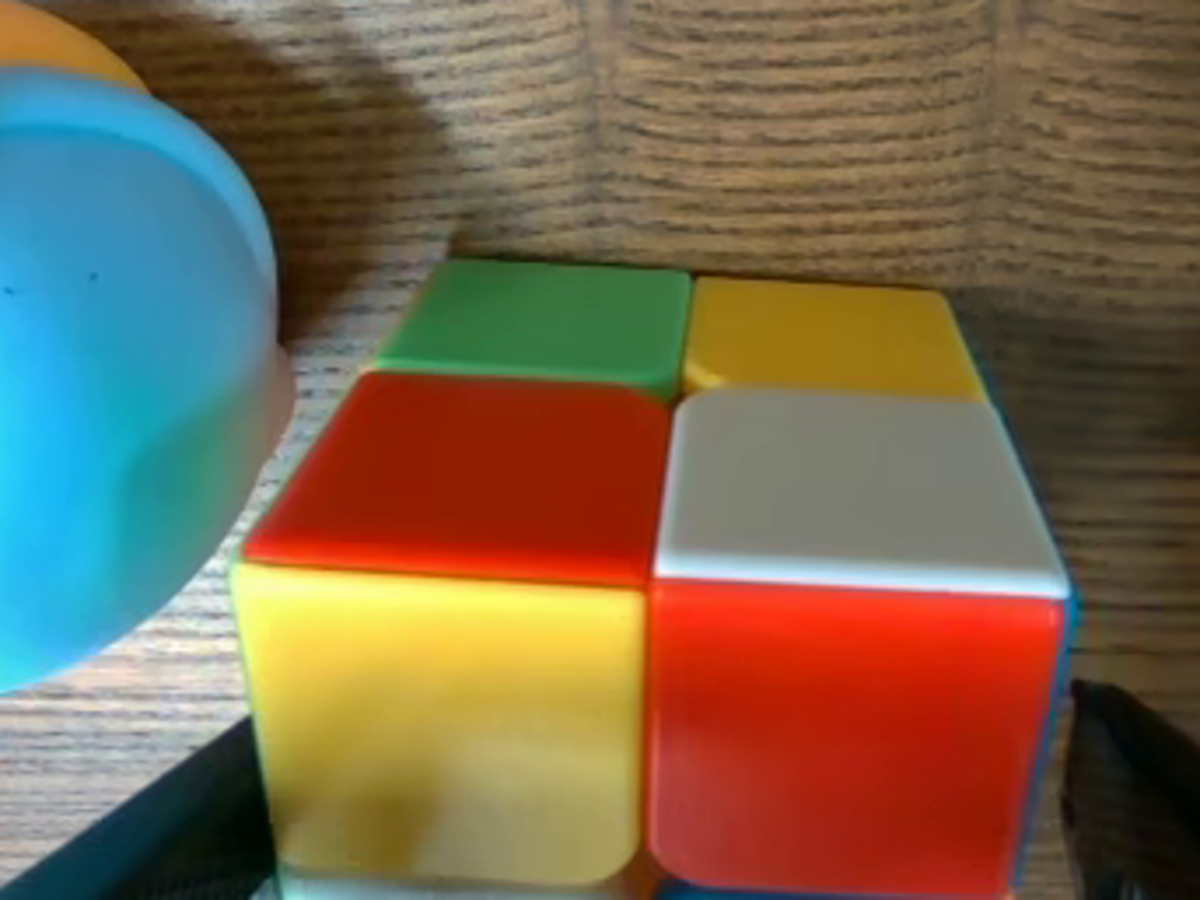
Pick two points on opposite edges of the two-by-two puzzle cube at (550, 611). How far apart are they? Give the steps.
True span ≈ 4.8 cm
Edges: (239, 611), (1068, 611)
Apparent span = 1068 - 239 = 829 px
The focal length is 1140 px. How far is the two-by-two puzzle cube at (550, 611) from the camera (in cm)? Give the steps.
Distance = focal length * true span / apparent span = 1140 * 4.8 / 829 = 6.6 cm
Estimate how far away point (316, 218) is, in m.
0.110
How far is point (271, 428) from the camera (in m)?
0.096
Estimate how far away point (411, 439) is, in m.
0.077
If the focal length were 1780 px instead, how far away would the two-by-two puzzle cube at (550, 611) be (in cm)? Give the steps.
Distance = focal length * true span / apparent span = 1780 * 4.8 / 829 = 10.3 cm
